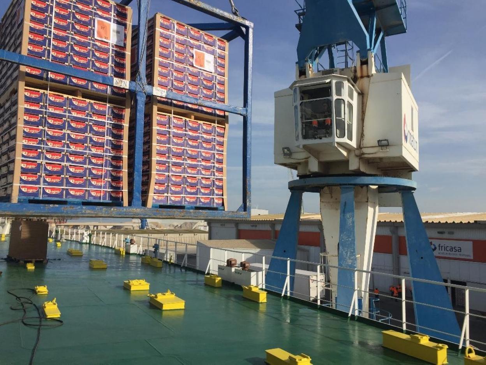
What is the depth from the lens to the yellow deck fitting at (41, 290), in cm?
975.0
